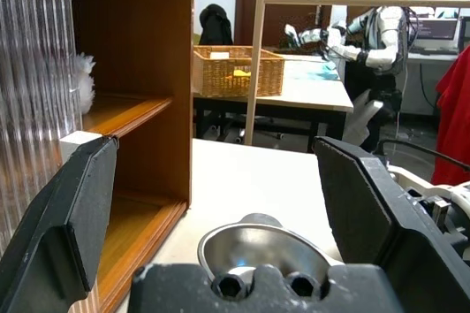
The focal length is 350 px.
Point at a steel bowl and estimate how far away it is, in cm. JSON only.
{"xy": [234, 248], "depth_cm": 38.0}
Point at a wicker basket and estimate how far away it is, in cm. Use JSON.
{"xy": [221, 76], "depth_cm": 107.3}
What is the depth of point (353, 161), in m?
0.088
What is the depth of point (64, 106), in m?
0.237
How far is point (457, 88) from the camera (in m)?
1.093
